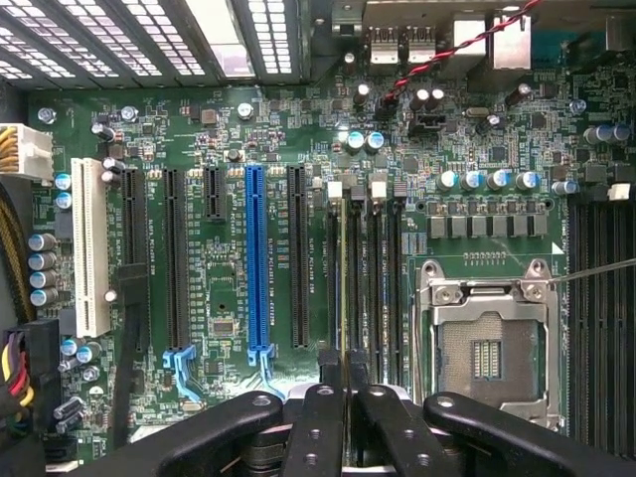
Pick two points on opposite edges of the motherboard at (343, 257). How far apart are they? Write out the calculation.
Actual size: about 26.6 cm
Edges: (55, 276), (567, 243)
Size in pixels = sqrt((567 - 55)^2 + (276 - 243)^2) = 513 px
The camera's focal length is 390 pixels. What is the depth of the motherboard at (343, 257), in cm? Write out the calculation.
Depth = focal length * actual size / size in pixels = 390 * 26.6 / 513 = 20.2 cm
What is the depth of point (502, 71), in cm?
17.5
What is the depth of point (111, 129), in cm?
19.8
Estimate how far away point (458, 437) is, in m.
0.094
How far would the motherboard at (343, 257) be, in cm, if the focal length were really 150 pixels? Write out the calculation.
Depth = focal length * actual size / size in pixels = 150 * 26.6 / 513 = 7.8 cm
